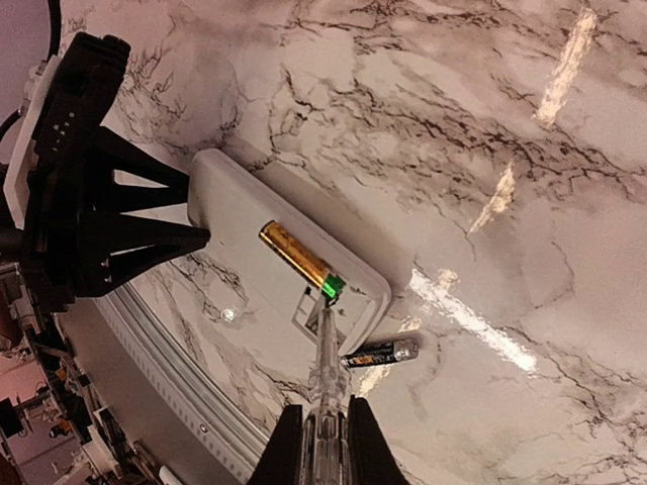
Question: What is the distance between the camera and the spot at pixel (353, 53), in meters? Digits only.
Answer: 0.140

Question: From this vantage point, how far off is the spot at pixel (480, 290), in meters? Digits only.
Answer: 0.134

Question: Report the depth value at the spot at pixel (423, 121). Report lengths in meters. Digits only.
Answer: 0.132

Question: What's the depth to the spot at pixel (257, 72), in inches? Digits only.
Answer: 6.8

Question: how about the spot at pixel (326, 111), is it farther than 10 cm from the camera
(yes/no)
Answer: Yes.

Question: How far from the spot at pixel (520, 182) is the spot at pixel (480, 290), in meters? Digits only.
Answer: 0.047

